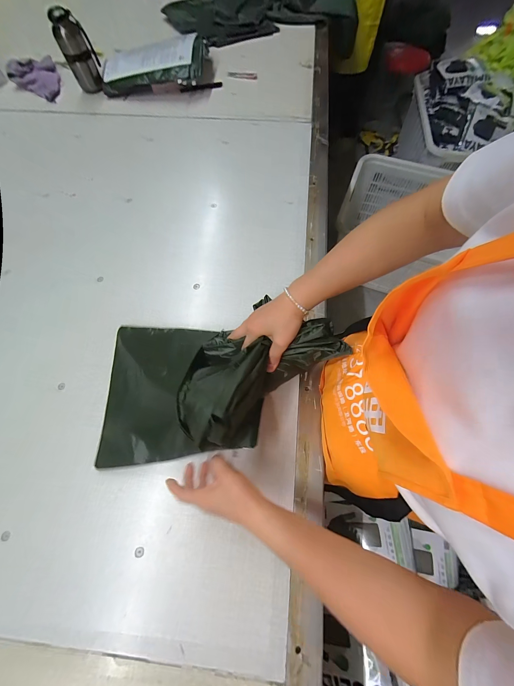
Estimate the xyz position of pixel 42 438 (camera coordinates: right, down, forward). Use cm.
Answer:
(-38.2, 17.0, 45.9)

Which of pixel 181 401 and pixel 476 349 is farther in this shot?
pixel 181 401

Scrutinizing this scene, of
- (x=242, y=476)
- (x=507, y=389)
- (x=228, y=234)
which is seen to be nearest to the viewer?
(x=507, y=389)

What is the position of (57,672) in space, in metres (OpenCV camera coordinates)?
(-0.276, 0.454, 0.353)

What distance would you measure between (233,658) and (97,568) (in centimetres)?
23.3

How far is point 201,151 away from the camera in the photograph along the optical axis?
2.369 ft

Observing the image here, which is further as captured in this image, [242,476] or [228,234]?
[228,234]

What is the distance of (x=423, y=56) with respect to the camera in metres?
1.815

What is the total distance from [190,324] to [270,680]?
55.5 cm

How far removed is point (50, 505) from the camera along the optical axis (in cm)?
42.1

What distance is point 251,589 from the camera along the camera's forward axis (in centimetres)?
38.2

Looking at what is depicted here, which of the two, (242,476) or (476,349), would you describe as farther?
(242,476)

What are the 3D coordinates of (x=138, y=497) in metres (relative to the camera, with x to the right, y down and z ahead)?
(-0.198, 0.257, 0.428)

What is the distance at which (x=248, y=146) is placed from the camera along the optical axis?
2.340 ft

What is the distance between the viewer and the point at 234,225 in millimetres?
640

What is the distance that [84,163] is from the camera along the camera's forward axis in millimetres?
721

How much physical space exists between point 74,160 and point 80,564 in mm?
943

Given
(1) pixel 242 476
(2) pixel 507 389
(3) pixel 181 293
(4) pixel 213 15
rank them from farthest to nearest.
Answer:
1. (4) pixel 213 15
2. (3) pixel 181 293
3. (1) pixel 242 476
4. (2) pixel 507 389

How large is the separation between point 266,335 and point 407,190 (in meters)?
1.613

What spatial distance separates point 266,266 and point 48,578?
65.7 centimetres

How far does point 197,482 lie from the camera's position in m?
0.378

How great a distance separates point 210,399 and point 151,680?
394 mm

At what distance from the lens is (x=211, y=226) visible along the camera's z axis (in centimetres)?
64.3
